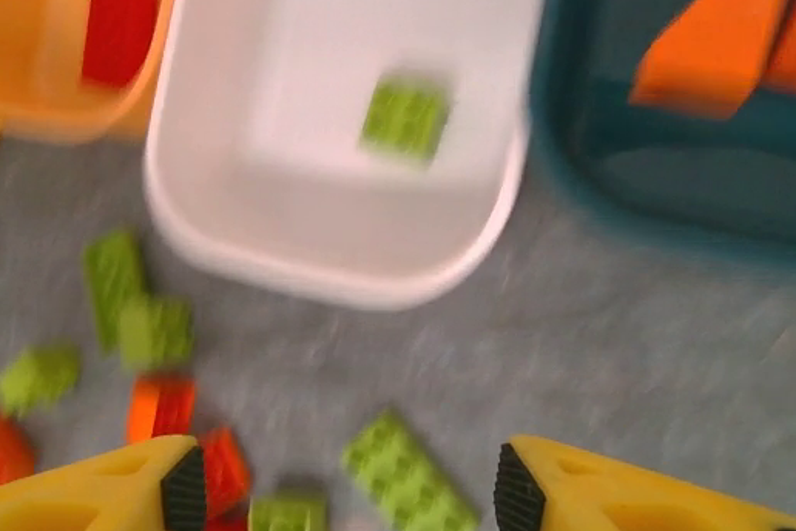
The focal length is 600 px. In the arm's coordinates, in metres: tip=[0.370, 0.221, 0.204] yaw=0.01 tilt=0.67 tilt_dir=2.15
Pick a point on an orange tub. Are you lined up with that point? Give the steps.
Orange tub: pixel (17, 11)
Spot straight below the gripper: (518, 356)
Error right in the image ≈ -0.288 m
Error up in the image ≈ 0.200 m
Image right, in the arm's axes = (cos(yaw), sin(yaw)) = (cos(0.01), sin(0.01)) = (1.000, 0.010)
Image up, in the arm's axes = (-sin(yaw), cos(yaw)) = (-0.010, 1.000)
Move = error right × image right + error up × image up = -0.288 × (1.000, 0.010) + 0.200 × (-0.010, 1.000) = (-0.290, 0.197) m
New position = tip + move = (0.370, 0.221) + (-0.290, 0.197) = (0.080, 0.418) m
Distance to move = √((-0.290)² + 0.197²) = 0.351 m
Lined up (within 0.02 m)? 0.351 ≥ 0.02, so no
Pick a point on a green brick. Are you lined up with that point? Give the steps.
Green brick: pixel (404, 118)
Spot straight below the gripper: (518, 356)
Error right in the image ≈ -0.043 m
Error up in the image ≈ 0.106 m
Image right, in the arm's axes = (cos(yaw), sin(yaw)) = (cos(0.01), sin(0.01)) = (1.000, 0.010)
Image up, in the arm's axes = (-sin(yaw), cos(yaw)) = (-0.010, 1.000)
Move = error right × image right + error up × image up = -0.043 × (1.000, 0.010) + 0.106 × (-0.010, 1.000) = (-0.044, 0.106) m
New position = tip + move = (0.370, 0.221) + (-0.044, 0.106) = (0.326, 0.327) m
Distance to move = √((-0.044)² + 0.106²) = 0.115 m
Lined up (within 0.02 m)? 0.115 ≥ 0.02, so no
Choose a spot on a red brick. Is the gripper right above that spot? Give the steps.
Red brick: pixel (122, 25)
Spot straight below the gripper: (518, 356)
Error right in the image ≈ -0.205 m
Error up in the image ≈ 0.176 m
Image right, in the arm's axes = (cos(yaw), sin(yaw)) = (cos(0.01), sin(0.01)) = (1.000, 0.010)
Image up, in the arm's axes = (-sin(yaw), cos(yaw)) = (-0.010, 1.000)
Move = error right × image right + error up × image up = -0.205 × (1.000, 0.010) + 0.176 × (-0.010, 1.000) = (-0.207, 0.174) m
New position = tip + move = (0.370, 0.221) + (-0.207, 0.174) = (0.163, 0.395) m
Distance to move = √((-0.207)² + 0.174²) = 0.270 m
Lined up (within 0.02 m)? 0.270 ≥ 0.02, so no
